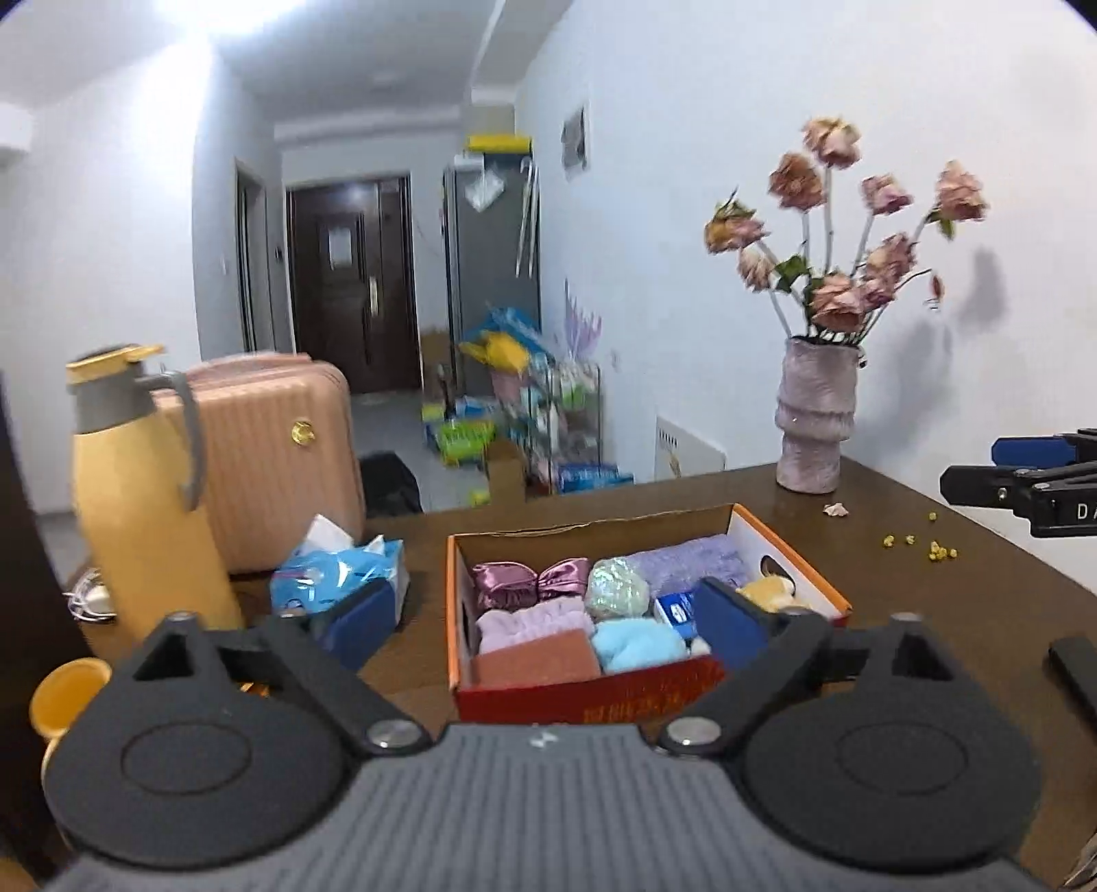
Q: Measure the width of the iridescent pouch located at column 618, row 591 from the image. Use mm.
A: 58mm
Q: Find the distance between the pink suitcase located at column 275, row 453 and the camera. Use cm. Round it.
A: 51cm
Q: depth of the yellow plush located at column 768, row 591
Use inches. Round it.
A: 17in
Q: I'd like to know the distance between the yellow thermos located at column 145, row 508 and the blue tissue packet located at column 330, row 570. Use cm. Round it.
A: 20cm
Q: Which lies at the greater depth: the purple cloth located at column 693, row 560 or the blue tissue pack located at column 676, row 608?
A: the purple cloth
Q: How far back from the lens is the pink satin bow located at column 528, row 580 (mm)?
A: 479mm
